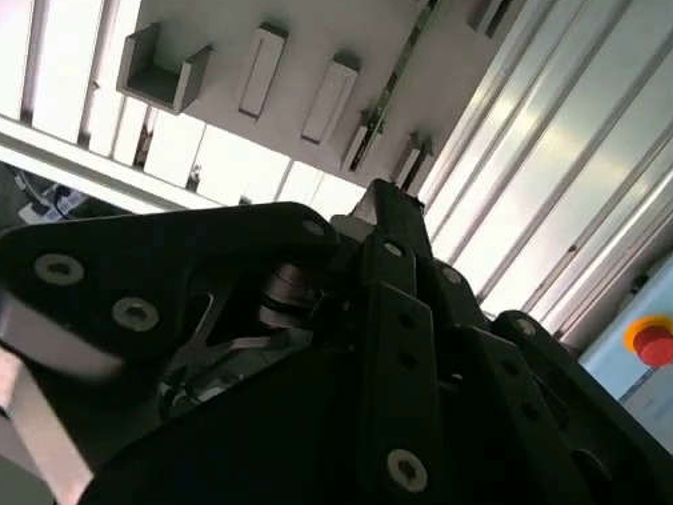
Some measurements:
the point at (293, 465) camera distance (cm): 6.6
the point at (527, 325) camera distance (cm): 12.0
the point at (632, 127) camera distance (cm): 34.1
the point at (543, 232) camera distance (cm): 38.9
